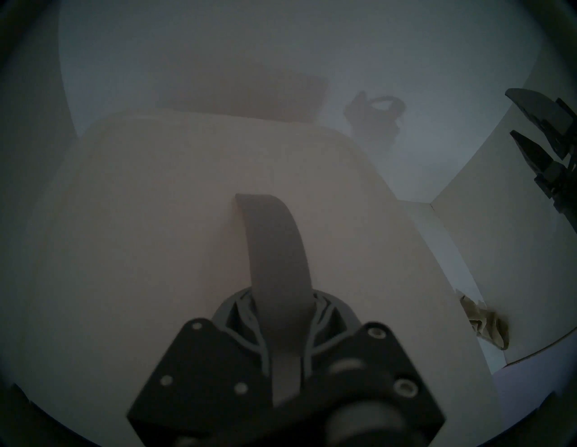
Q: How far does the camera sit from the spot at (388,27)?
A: About 30cm
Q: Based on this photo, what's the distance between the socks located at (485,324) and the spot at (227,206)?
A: About 57cm
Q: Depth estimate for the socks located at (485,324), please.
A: About 39cm
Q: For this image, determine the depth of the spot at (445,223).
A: About 63cm
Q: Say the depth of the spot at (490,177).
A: About 49cm
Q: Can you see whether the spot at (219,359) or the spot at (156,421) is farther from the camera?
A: The spot at (219,359)
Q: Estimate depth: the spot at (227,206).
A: About 18cm
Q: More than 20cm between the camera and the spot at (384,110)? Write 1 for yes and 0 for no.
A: 1
